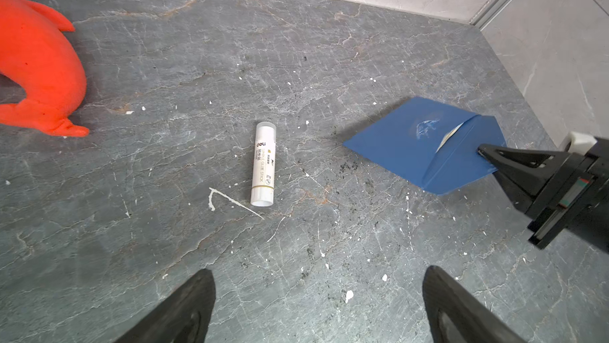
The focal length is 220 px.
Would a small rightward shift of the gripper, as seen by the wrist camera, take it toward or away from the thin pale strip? toward
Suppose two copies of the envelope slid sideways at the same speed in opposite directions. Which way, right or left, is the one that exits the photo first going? right
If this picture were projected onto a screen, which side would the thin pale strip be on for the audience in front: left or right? right
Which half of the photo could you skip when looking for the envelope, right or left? left
